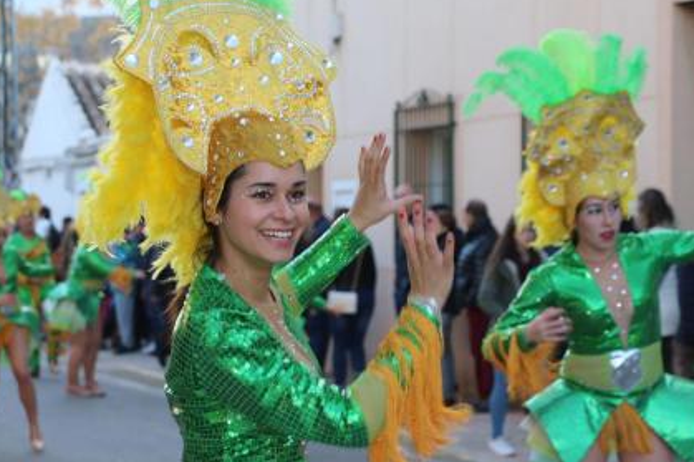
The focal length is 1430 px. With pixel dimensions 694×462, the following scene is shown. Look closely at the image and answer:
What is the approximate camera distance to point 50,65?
34.2 m

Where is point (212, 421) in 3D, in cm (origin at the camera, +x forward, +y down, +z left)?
(345, 46, 32)

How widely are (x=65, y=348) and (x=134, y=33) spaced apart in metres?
15.7

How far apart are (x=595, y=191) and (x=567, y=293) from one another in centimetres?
48

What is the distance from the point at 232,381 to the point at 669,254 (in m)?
3.30

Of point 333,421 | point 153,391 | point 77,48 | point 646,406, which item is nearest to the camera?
point 333,421

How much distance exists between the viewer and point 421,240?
3.44 meters

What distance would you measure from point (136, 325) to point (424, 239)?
15980 mm

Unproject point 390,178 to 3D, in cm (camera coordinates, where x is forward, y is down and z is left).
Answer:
(1608, -60, -48)

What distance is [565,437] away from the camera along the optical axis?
5837mm

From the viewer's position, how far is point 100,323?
15006 millimetres

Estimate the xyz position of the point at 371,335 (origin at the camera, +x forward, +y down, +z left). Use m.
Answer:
(15.69, 1.14, -0.27)

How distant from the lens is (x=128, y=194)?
3520 mm

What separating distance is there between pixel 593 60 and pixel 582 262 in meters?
1.03

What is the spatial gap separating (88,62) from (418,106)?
27624 millimetres

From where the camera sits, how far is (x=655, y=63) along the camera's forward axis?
11484 millimetres

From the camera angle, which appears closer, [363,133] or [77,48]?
[363,133]

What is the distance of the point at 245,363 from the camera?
331 cm

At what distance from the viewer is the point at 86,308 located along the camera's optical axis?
13.8 metres

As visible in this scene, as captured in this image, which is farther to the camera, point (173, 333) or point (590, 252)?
point (590, 252)

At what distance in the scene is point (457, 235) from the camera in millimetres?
12870

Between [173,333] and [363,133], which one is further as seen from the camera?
[363,133]

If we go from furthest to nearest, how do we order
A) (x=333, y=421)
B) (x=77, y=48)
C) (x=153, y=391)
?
(x=77, y=48), (x=153, y=391), (x=333, y=421)
